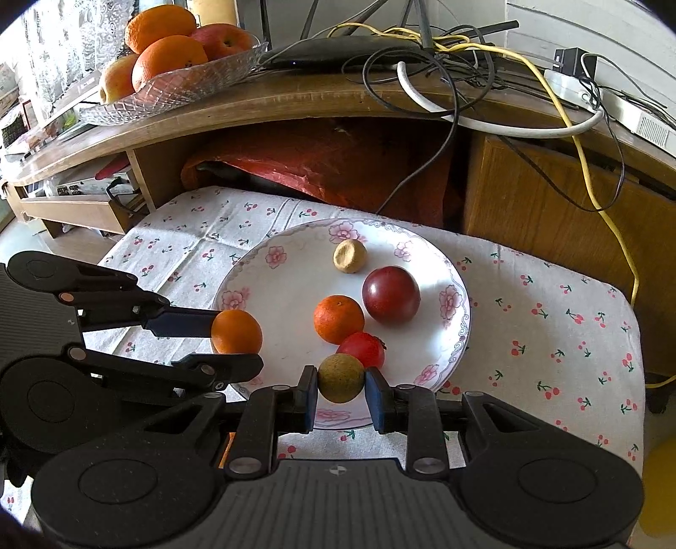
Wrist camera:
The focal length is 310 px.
how wide the dark red plum is? Use cm. around 3.9 centimeters
dist the dark red plum at (x=390, y=294) to the red tomato-like fruit at (x=363, y=348)? Use cm. around 4.2 centimeters
Measure the small brownish longan at (x=341, y=378) to the smaller mandarin at (x=339, y=318), straight line. Use cm. around 6.6 centimeters
Say which is nearer to the lens: the dark red plum or the small brownish longan. the small brownish longan
Please report the distance between the lens and the smaller mandarin. Use cm. around 20.5 centimeters
What's the z-distance of the red tomato-like fruit from the camera? Use cm. around 18.9 centimeters
